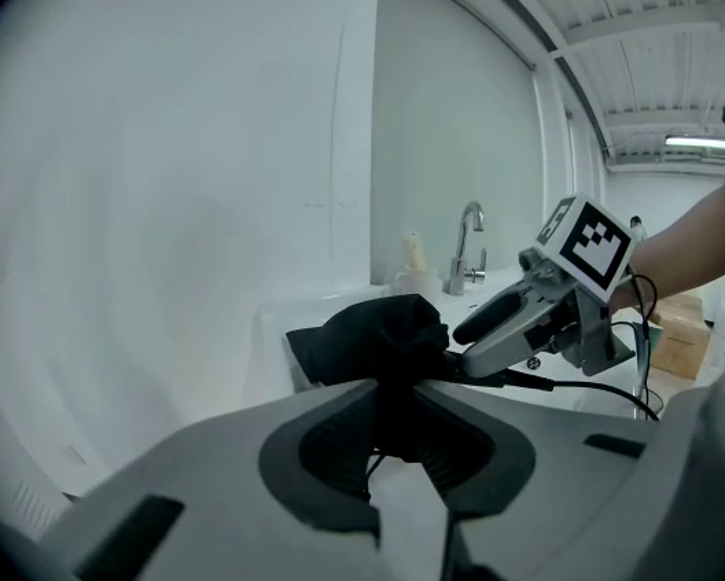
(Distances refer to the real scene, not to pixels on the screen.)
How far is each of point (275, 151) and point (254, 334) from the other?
37.5 cm

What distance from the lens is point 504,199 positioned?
2.918 feet

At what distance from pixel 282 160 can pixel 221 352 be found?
415 millimetres

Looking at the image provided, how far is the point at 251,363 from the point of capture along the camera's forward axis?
433mm

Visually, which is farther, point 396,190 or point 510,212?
point 510,212

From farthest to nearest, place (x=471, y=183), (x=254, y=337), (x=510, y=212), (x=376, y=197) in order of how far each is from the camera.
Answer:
1. (x=510, y=212)
2. (x=471, y=183)
3. (x=376, y=197)
4. (x=254, y=337)

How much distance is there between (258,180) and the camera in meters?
0.360

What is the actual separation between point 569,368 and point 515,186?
1053mm

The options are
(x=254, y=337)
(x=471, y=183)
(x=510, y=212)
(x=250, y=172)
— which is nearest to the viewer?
(x=250, y=172)

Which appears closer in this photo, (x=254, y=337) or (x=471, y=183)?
(x=254, y=337)

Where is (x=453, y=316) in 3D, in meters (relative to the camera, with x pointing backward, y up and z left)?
(-0.469, -0.066, -0.219)

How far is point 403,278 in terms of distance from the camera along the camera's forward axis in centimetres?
46.3

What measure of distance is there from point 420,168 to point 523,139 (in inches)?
39.01

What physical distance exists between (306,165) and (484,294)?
61.3 cm

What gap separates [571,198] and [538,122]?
1864mm

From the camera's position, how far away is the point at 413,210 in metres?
0.684

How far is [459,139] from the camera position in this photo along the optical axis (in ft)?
2.268

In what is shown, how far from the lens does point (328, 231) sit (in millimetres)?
437

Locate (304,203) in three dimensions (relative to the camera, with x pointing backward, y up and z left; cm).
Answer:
(-40.5, 17.6, 12.3)

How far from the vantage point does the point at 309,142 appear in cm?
37.5

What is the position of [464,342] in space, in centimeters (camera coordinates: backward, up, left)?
(-22.7, -6.4, -12.1)

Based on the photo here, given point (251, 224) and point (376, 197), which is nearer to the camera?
point (251, 224)

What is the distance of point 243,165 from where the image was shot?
1.122 ft
